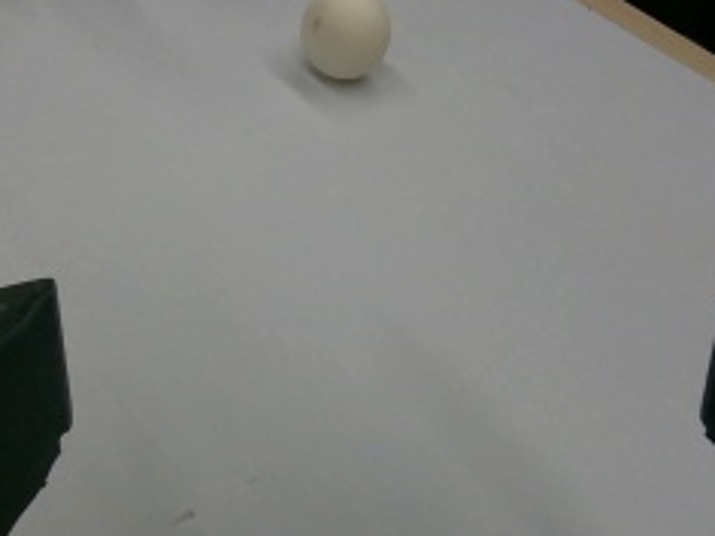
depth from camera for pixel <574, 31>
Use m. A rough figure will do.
0.39
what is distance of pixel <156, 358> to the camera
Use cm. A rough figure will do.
18
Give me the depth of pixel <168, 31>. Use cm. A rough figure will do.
29
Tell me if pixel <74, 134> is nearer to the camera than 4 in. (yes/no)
no
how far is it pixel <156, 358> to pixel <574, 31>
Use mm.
320
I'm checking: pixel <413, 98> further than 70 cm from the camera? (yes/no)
no
